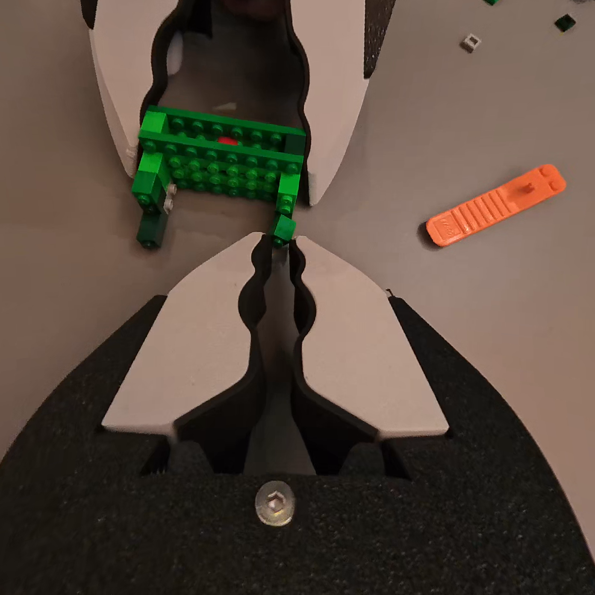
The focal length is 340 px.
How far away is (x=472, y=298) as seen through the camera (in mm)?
166

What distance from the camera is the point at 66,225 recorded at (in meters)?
0.15

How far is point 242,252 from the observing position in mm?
111

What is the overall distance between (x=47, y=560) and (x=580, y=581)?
7.0 centimetres

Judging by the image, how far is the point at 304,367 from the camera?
77 millimetres

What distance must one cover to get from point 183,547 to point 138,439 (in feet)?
0.07

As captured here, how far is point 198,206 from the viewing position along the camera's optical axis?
0.512 feet

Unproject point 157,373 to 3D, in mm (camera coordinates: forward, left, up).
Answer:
(73, 30, -16)

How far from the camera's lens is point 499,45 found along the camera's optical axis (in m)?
0.19

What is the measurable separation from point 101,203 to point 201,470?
0.453 ft

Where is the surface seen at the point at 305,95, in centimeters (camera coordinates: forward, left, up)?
(12.6, -0.3, 7.8)

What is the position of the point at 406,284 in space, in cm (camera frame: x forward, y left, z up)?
(16.3, -5.0, 0.8)

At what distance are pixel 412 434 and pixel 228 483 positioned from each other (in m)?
0.03

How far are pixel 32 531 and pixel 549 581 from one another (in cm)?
7.1

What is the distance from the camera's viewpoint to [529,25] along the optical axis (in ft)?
0.65

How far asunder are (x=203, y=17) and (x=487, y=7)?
0.17 m

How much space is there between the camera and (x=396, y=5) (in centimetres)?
18.9

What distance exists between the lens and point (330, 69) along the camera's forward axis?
122 millimetres
